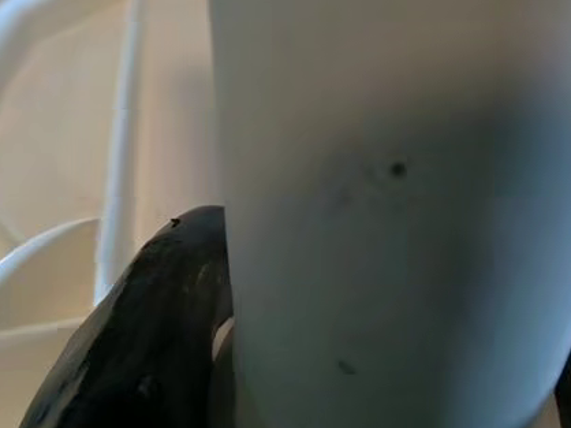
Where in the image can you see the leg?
(429, 163)

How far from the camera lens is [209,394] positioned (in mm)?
70

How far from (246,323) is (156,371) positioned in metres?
0.011

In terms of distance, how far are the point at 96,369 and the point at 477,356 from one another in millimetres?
39

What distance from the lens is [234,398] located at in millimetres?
69

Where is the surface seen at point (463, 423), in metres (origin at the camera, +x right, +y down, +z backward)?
(0.018, 0.021, -0.057)

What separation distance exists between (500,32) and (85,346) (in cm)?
5.3

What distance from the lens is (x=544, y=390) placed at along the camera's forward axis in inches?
2.43

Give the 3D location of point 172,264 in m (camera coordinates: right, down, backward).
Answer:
(-0.014, 0.006, -0.072)

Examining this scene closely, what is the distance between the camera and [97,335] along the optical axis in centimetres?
6.3

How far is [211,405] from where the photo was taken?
6.9cm

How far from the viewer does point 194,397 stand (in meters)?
0.067

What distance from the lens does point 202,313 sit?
0.069 m

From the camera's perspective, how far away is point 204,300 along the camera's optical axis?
70 millimetres
